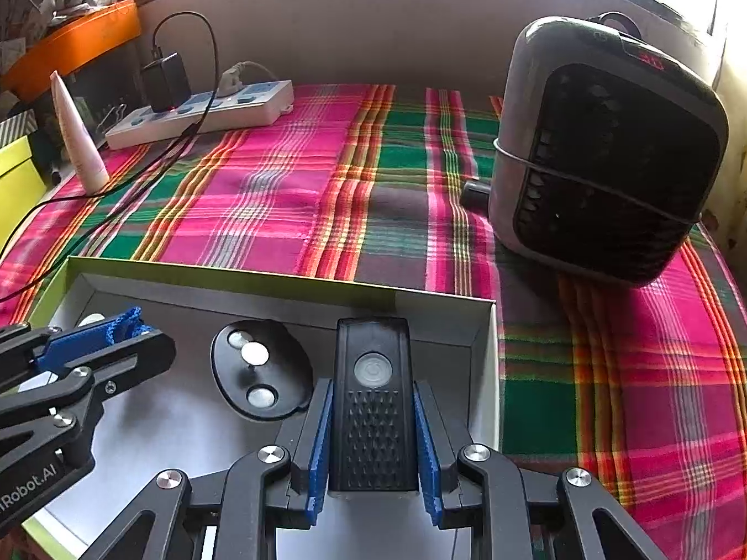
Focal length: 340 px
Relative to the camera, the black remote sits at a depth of 104mm.
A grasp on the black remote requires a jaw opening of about 26mm.
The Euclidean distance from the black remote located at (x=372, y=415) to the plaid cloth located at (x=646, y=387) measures 144mm.
